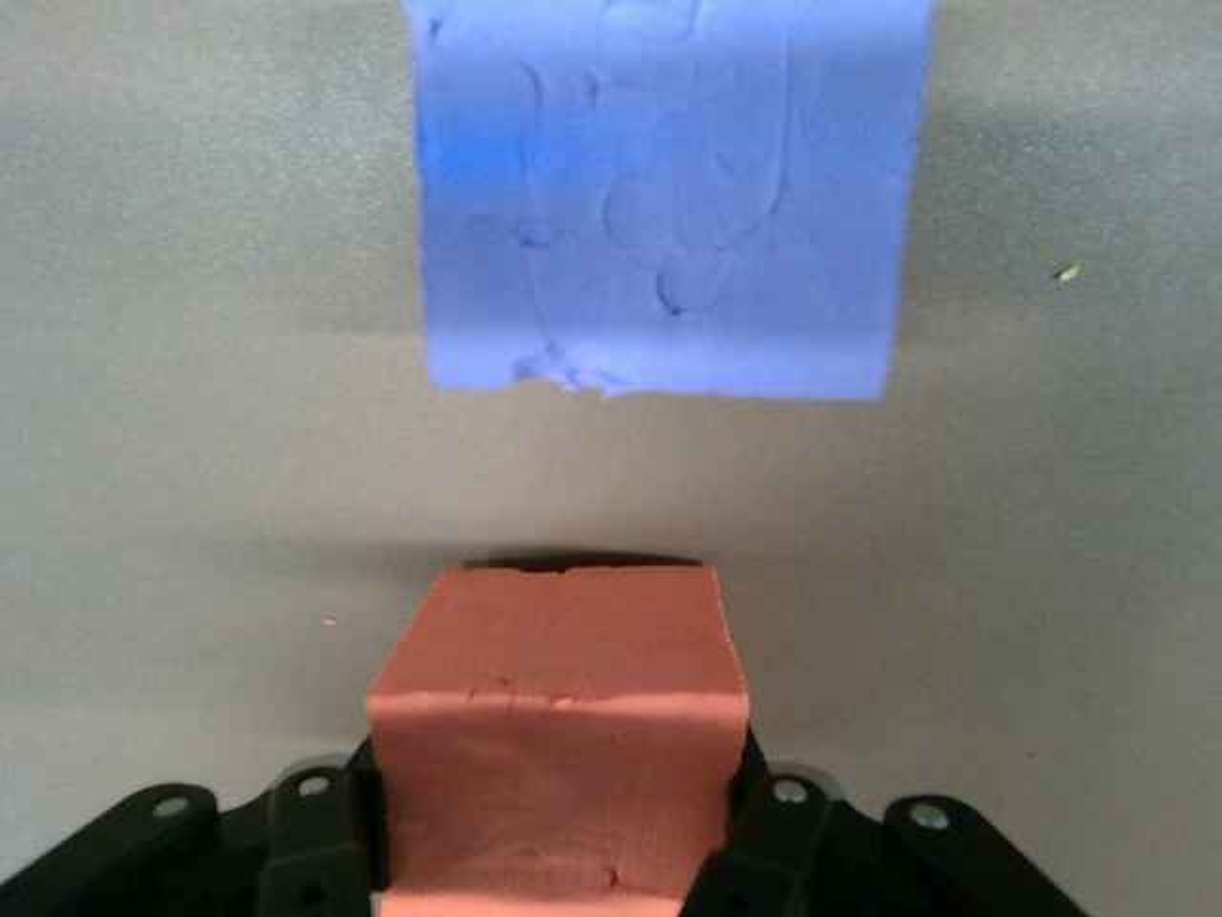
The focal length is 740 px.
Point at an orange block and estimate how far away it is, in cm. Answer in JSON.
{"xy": [558, 715], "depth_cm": 12.3}
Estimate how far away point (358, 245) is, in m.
0.152
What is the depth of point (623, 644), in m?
0.141
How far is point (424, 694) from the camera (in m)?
0.124
